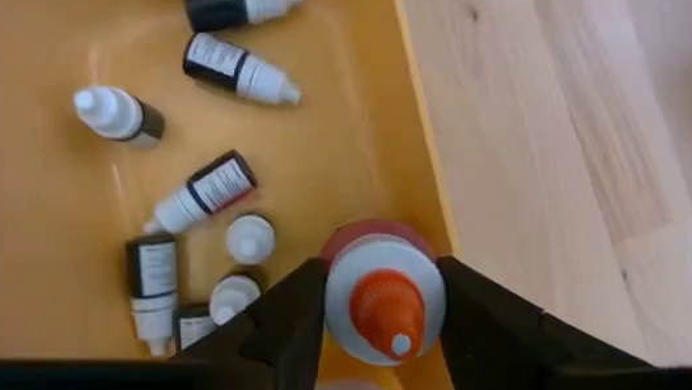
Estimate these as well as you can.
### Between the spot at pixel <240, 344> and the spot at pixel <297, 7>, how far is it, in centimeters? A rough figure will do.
Roughly 17 cm in a straight line.

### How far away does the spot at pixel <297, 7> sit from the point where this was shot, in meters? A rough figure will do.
I'd estimate 0.19 m.

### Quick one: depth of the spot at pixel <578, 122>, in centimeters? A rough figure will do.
Estimated at 21 cm.

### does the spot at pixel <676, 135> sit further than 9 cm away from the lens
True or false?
true

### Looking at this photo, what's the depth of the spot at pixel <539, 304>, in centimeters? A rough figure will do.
Its depth is about 21 cm.

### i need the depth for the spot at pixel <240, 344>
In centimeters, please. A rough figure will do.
Close to 6 cm.

